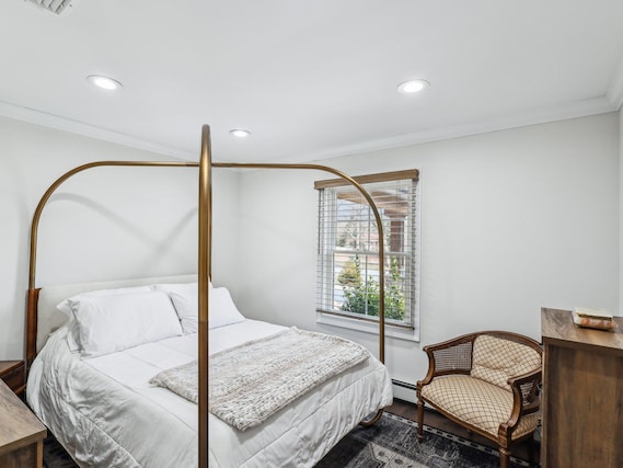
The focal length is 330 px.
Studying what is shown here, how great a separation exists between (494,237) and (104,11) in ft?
9.29

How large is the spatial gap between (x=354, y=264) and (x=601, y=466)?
2335 millimetres

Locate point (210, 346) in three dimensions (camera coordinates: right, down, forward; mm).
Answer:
(-789, 882, 2565)

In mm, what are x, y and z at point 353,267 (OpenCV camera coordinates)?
(423, 347, 3367)

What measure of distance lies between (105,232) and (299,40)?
2502 millimetres

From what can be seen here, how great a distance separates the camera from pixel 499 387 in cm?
240

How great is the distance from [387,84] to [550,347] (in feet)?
5.44

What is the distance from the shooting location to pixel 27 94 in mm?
2244

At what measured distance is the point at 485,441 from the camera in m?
2.45

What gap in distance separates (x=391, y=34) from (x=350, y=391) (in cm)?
209

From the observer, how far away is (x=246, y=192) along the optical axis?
13.8ft

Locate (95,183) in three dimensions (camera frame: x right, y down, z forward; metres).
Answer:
(-1.95, -0.45, 2.95)

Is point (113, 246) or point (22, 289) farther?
point (113, 246)

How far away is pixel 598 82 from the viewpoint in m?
2.03

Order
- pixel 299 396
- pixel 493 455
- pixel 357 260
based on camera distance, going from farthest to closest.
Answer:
pixel 357 260 > pixel 493 455 > pixel 299 396

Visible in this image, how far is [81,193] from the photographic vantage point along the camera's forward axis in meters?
2.86

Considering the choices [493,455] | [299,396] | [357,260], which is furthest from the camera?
[357,260]

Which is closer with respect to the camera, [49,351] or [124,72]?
[124,72]

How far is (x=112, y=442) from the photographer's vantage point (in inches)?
66.3

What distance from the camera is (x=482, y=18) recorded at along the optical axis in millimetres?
1454

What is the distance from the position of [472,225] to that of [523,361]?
1.06 m

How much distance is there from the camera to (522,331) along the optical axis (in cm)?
251

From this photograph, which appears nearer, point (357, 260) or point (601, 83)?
point (601, 83)
